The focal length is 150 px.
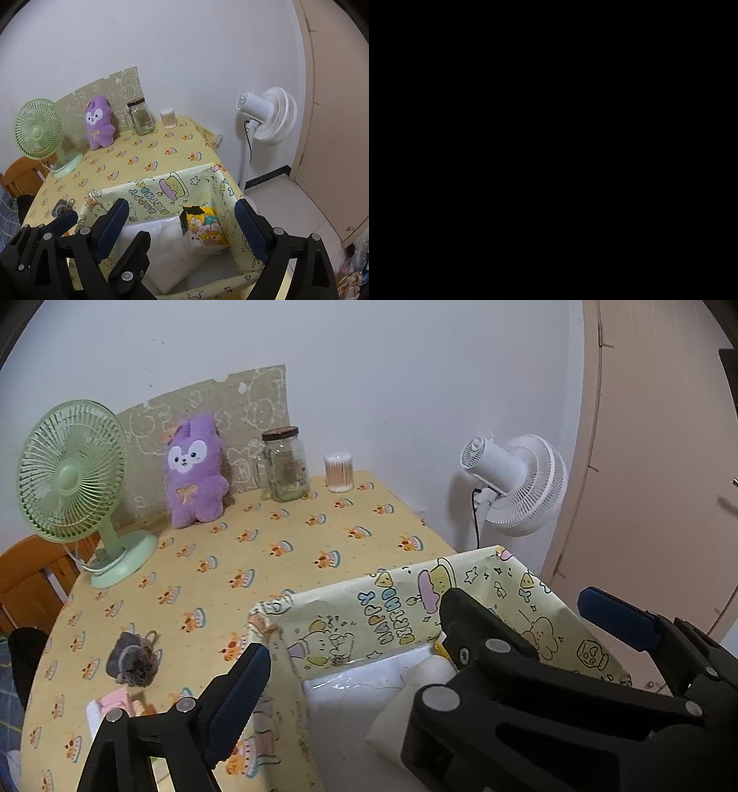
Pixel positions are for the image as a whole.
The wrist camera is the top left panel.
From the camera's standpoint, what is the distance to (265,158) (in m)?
0.99

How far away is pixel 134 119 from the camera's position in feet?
1.76

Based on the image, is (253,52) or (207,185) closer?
(207,185)

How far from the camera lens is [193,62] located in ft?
1.89

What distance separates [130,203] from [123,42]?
626 millimetres

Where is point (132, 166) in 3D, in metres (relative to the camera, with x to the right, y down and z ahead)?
(-0.147, 0.045, 0.396)

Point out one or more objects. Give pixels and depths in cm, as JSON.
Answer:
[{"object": "small colourful tissue pack", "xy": [207, 230], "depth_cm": 16.1}, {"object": "cartoon-print box", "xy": [156, 187], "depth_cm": 19.0}, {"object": "white plastic-wrapped pack", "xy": [173, 237], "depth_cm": 17.0}]

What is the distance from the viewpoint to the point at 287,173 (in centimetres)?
110.6

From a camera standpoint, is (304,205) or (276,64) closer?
(276,64)

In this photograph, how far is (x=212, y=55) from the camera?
1.879 feet

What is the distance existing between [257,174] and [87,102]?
3.952 feet

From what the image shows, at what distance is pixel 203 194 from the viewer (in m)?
0.21

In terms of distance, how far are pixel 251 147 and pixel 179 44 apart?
1.910 feet

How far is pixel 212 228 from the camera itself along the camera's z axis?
166 millimetres

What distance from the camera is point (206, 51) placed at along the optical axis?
55.8cm

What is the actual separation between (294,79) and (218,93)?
59.2 cm

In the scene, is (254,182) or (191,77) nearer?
(191,77)

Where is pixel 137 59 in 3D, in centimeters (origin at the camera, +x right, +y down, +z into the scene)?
(-19.7, -38.6, 52.0)
